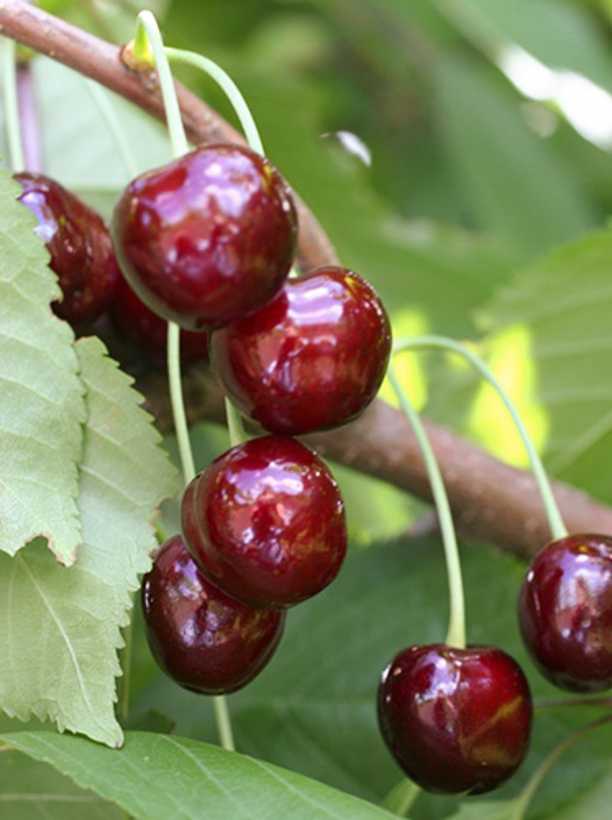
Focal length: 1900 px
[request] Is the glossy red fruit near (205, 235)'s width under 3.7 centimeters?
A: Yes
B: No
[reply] A: Yes
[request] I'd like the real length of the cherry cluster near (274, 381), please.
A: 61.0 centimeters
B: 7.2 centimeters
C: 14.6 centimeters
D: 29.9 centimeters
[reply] B: 7.2 centimeters
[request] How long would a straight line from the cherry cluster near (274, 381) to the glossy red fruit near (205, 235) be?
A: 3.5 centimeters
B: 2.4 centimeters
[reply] B: 2.4 centimeters
